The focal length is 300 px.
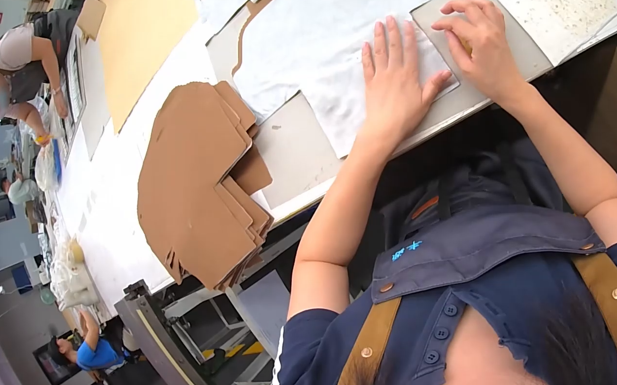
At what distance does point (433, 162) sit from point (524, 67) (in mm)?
302

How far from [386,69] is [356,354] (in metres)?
0.345

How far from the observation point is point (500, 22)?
264mm

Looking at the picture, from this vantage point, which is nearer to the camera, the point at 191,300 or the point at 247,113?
the point at 247,113

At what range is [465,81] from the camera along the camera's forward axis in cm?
33.7

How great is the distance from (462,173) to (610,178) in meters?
0.259

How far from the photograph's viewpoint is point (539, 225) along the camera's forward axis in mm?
227

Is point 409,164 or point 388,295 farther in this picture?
point 409,164

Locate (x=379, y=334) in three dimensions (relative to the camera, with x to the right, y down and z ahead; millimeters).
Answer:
(56, 128, 240)

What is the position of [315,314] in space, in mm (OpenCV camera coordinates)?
(2, 142, 331)

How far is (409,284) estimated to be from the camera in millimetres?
258

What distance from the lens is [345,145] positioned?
1.397ft

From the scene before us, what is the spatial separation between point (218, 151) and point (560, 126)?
1.719 feet

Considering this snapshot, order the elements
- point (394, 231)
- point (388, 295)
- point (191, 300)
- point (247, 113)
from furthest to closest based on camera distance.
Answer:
point (191, 300) > point (394, 231) > point (247, 113) > point (388, 295)

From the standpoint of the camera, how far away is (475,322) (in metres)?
0.209

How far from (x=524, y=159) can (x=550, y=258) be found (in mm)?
293

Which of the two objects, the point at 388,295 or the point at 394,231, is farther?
the point at 394,231

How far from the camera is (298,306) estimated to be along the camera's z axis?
36.2cm

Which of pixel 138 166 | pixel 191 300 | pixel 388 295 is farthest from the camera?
pixel 191 300

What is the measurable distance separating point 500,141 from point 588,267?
1.132ft

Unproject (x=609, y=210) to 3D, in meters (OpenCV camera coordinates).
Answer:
(0.345, 0.033, 0.216)

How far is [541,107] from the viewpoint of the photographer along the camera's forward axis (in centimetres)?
26.9

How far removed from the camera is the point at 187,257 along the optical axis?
1.939 feet
